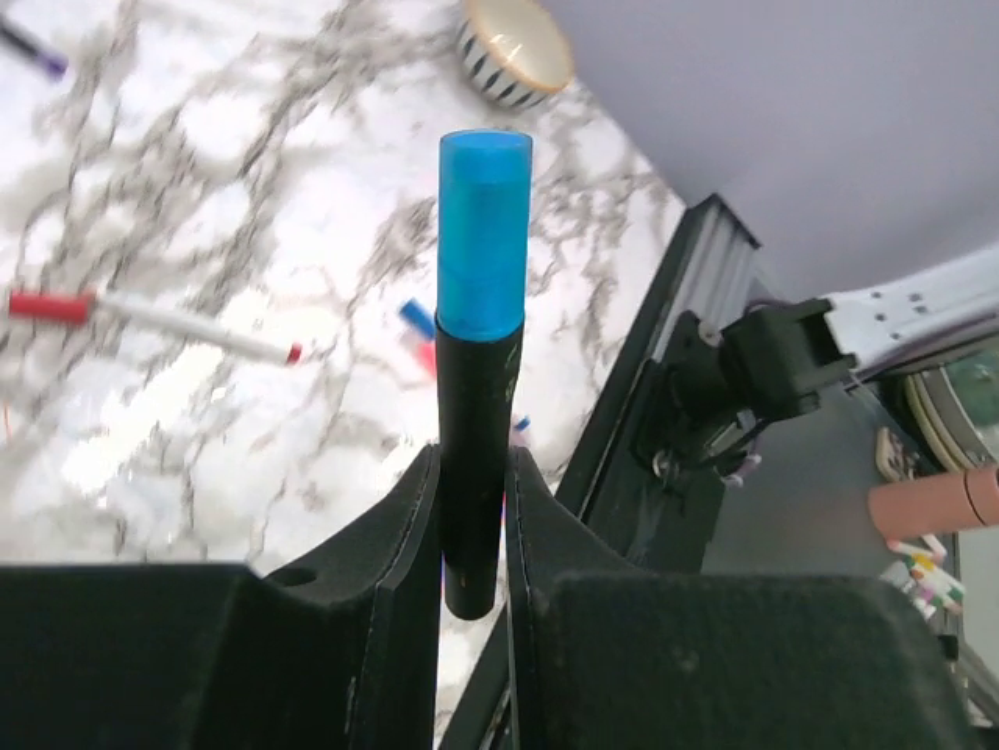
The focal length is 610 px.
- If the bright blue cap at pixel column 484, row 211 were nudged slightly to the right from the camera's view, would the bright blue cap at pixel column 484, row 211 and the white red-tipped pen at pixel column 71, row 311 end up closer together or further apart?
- Further apart.
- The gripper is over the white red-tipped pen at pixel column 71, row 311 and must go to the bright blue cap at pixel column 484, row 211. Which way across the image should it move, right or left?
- Right.
